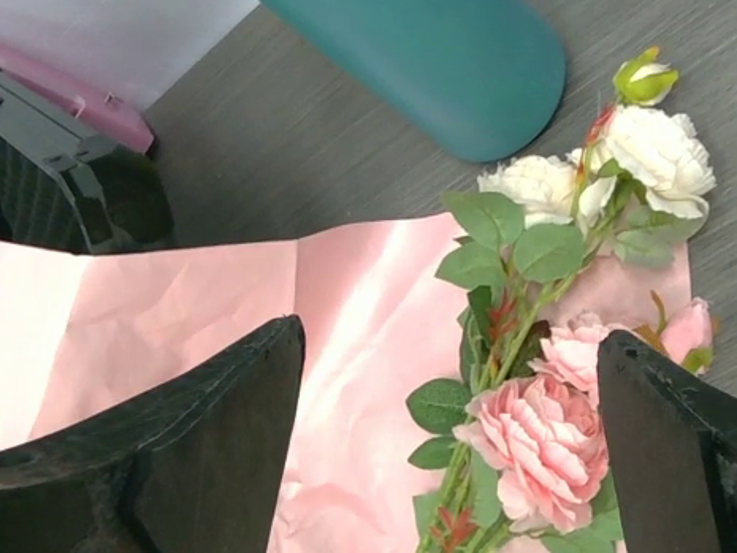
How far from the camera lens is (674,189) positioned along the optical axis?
11.84 inches

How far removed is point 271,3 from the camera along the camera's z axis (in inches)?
12.33

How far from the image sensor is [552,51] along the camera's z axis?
1.258 feet

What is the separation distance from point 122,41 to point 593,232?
21.16 inches

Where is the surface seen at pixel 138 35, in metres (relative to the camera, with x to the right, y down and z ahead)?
(-0.216, -0.230, 0.681)

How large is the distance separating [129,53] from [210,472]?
67.4 centimetres

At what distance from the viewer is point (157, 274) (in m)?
0.391

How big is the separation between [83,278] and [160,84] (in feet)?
1.300

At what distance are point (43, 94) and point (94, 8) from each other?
90 mm

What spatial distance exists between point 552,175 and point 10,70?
20.70 inches

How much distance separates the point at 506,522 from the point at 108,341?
0.236m

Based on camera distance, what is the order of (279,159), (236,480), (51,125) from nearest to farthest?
1. (236,480)
2. (51,125)
3. (279,159)

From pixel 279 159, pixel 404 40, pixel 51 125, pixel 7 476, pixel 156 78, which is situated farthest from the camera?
pixel 156 78

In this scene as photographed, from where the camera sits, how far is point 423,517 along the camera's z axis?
0.374 metres

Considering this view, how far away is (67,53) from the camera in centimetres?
68.0

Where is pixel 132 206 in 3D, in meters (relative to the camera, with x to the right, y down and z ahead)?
(-0.121, -0.037, 0.377)

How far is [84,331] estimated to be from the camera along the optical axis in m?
0.391

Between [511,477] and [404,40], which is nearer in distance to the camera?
[511,477]

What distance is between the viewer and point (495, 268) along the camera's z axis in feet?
1.120

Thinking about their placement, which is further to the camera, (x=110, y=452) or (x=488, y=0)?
(x=488, y=0)

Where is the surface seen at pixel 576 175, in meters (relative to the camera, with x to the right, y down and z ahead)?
(0.104, -0.050, 0.329)

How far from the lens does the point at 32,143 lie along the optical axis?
15.68 inches

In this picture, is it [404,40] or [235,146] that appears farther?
[235,146]
